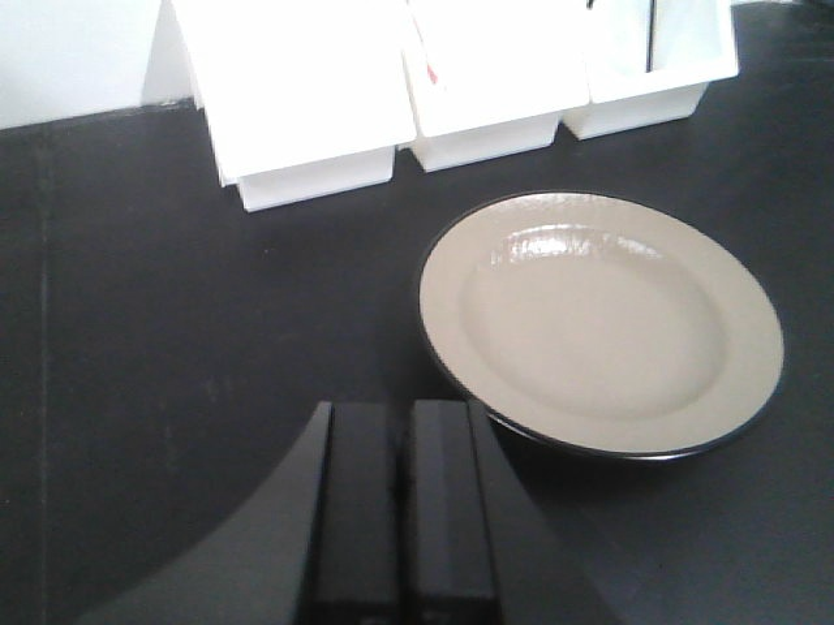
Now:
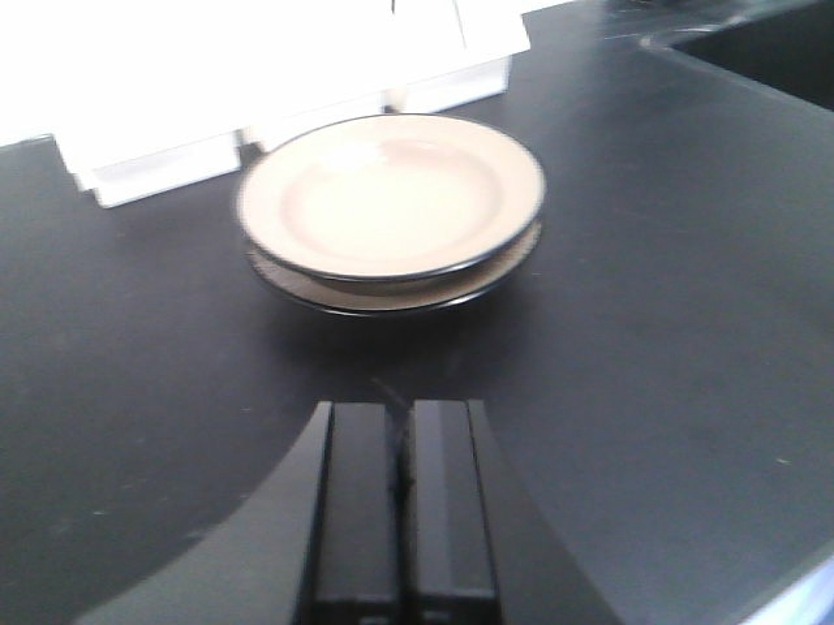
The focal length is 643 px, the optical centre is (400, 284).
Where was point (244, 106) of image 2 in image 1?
[412, 117]
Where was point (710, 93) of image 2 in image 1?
out of view
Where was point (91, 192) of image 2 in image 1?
[234, 188]
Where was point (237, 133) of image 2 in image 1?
[397, 145]
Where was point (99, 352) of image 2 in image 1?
[254, 407]
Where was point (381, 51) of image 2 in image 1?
[568, 63]
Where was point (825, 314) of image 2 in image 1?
out of view
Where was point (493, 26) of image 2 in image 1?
[695, 41]
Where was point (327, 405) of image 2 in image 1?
on the gripper
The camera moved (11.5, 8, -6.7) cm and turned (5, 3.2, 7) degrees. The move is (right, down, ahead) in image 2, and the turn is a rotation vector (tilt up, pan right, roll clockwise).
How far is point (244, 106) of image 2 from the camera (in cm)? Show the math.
Match in image 1: (412, 117)
Lens distortion: small
Without the rotation = (412, 117) rotated by (-5, -3.2, -7) degrees = (360, 177)
Disparity in x = 360 - 244 = 116 px
Pixels from centre = 360 - 400 = -40 px
Depth = (focal length * move right - pixels from centre * move ahead) / disparity = (643 * 11.5 - (-40) * (-6.7)) / 116 = (7394.5 - 268) / 116 = 7126.5 / 116 = 61.4 cm
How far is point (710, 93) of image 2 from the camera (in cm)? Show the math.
Match in image 1: out of view, so can't triangulate
Estimated depth ~ 73.7 cm
